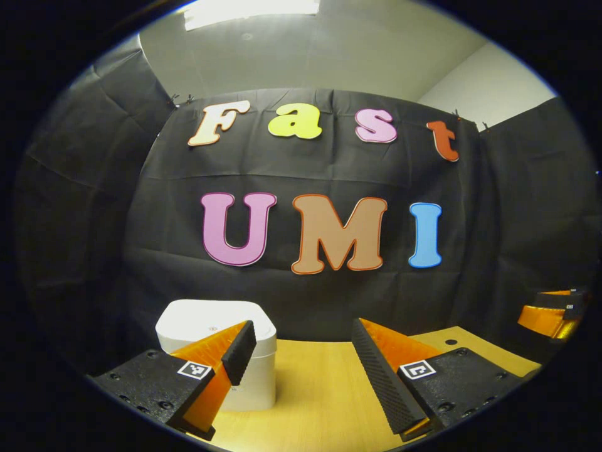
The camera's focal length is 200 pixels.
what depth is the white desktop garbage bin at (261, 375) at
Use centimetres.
24.5 cm
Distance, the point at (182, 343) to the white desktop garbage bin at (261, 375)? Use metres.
0.150 m
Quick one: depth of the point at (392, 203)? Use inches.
25.4 in
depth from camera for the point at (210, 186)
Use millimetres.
693 mm
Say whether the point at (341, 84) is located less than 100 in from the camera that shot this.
Yes
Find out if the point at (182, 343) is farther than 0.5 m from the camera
No
